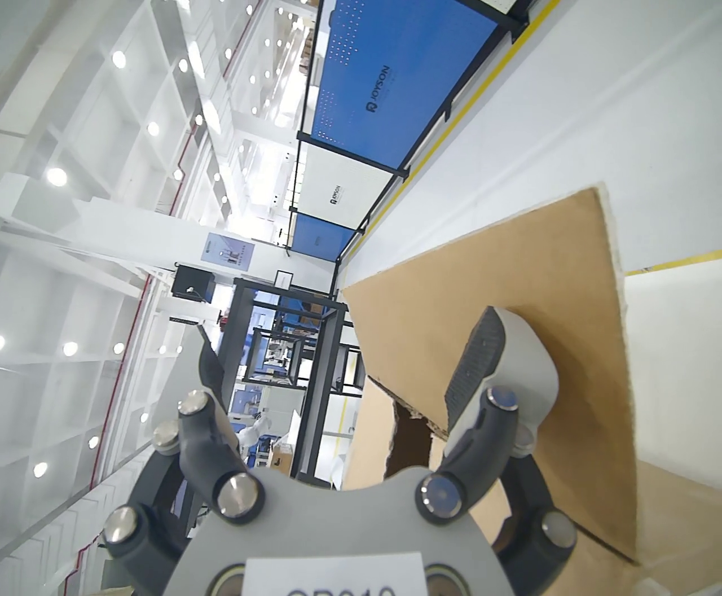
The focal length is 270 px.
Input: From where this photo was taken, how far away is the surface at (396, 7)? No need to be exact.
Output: 1.5 m
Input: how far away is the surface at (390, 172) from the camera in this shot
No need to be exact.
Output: 2.9 m
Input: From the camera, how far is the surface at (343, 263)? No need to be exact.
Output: 4.5 m
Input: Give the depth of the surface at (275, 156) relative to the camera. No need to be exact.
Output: 5.2 m
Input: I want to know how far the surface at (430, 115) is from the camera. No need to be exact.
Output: 2.2 m
